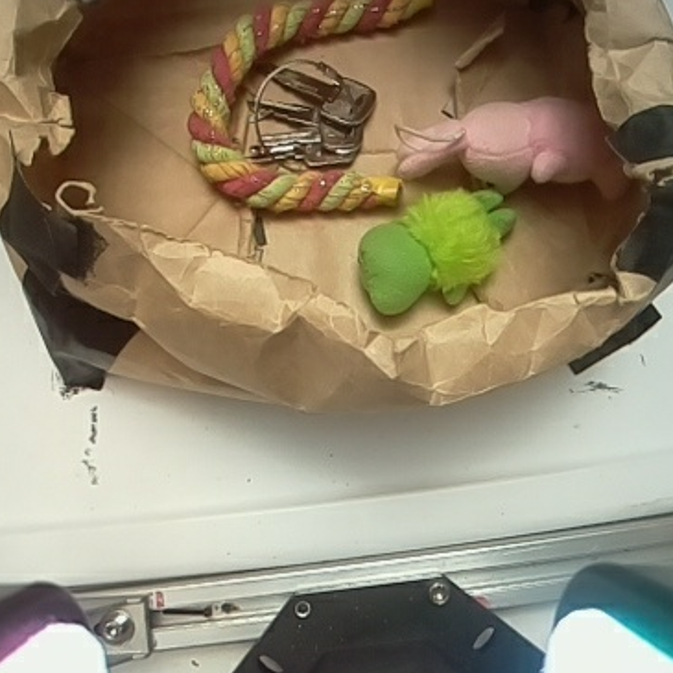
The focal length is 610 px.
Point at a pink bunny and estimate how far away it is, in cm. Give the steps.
Pixel: (528, 139)
Edges: (512, 191), (520, 101)
Size in pixels = sqrt((520 - 512)**2 + (191 - 101)**2) = 90 px
Physical size ~ 3.7 cm
Distance = focal length * physical size / size in pixels = 610 * 3.7 / 90 = 25.1 cm
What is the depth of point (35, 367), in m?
0.308
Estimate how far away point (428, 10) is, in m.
0.286
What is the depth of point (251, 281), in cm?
19.5
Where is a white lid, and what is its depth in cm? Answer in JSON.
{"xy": [353, 472], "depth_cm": 30.1}
